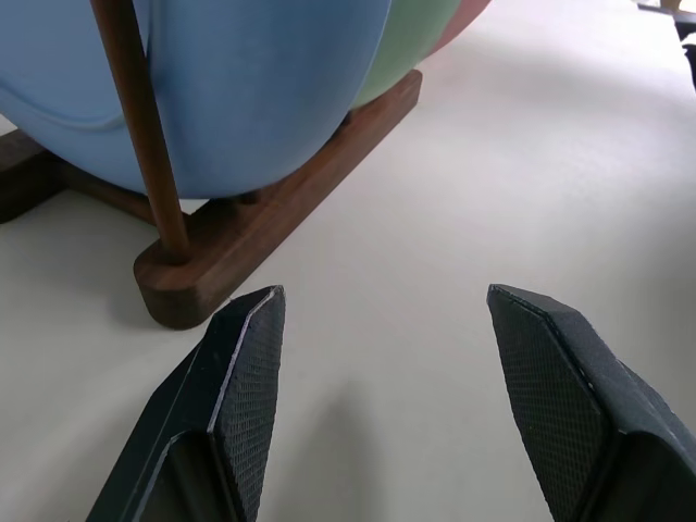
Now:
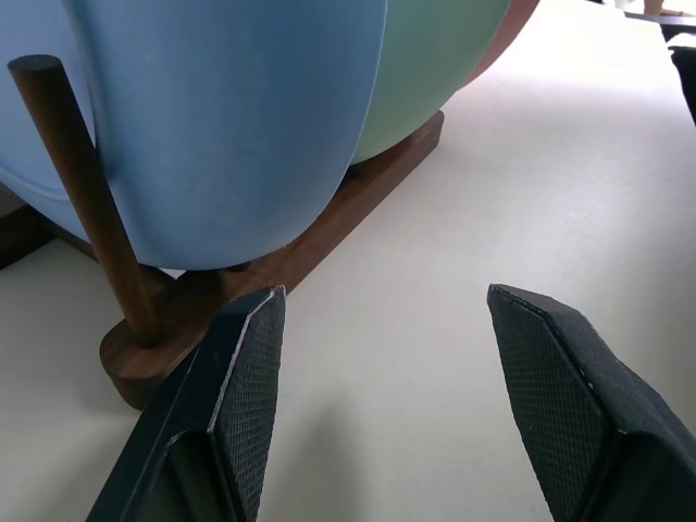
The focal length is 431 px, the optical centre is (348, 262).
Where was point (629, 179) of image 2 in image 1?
[625, 154]
